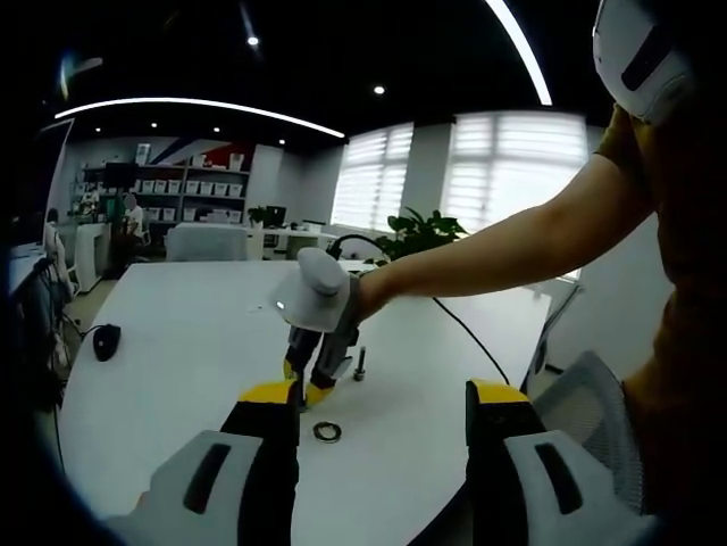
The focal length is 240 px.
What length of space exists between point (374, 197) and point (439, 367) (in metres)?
3.445

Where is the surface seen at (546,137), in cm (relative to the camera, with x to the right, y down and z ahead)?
(176.1, -146.6, 167.1)

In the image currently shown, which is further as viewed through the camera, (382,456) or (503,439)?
(382,456)

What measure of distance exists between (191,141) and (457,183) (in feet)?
15.546

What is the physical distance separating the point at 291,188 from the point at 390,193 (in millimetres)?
2765

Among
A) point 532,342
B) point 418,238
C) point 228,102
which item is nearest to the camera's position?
point 532,342

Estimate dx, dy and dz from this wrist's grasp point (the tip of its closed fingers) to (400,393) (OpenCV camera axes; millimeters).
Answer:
(37, 126, 244)

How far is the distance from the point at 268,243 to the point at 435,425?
314.2 cm

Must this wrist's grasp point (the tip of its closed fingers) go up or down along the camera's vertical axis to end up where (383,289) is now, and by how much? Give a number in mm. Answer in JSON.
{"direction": "up", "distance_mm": 48}

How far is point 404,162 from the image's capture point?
122.66 inches

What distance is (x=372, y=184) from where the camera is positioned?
11.801ft

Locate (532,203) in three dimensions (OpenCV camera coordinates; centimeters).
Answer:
(154.0, -75.5, 191.6)

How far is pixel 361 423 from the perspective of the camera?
10.98 inches

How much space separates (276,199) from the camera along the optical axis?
186.31 inches

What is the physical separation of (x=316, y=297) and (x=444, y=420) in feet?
0.871

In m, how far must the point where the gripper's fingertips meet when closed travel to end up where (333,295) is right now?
0.112

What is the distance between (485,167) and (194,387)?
2835 millimetres

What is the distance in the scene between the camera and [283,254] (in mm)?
3150

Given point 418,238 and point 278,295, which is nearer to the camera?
point 278,295

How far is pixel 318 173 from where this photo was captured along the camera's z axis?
182.30 inches

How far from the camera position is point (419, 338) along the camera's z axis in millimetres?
585

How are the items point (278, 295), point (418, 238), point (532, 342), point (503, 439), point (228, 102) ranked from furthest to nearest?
point (228, 102)
point (418, 238)
point (532, 342)
point (278, 295)
point (503, 439)

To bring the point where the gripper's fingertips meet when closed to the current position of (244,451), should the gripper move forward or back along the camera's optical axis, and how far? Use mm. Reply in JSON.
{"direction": "back", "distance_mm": 62}

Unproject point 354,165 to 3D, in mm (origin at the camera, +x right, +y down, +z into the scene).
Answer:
(-363, -2007, 3882)

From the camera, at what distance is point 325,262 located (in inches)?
8.10

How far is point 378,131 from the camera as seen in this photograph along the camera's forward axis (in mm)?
3463

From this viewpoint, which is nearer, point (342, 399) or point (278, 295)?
point (278, 295)
